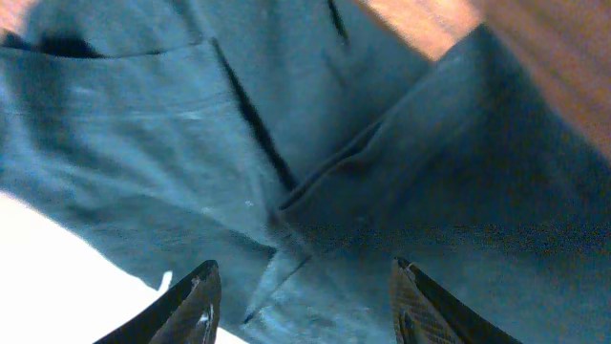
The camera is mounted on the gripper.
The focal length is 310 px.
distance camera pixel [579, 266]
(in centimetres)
12.6cm, roughly.
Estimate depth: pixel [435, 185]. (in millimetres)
Estimated at 130mm.
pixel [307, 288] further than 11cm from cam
yes
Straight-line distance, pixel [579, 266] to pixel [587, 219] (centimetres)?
Close to 2.0cm.
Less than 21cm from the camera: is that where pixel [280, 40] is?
yes
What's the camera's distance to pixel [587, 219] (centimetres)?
About 12.4cm from the camera.
